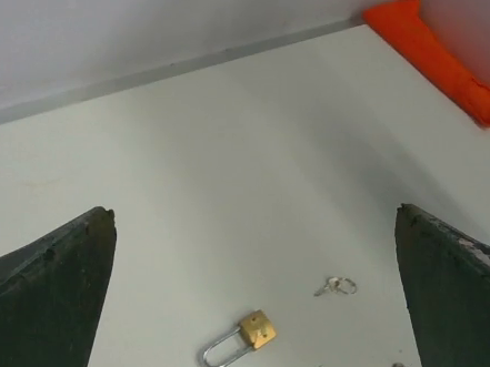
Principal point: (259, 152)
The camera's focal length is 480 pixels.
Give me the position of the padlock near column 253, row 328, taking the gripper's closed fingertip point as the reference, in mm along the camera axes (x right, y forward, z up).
(-4, 305, -149)
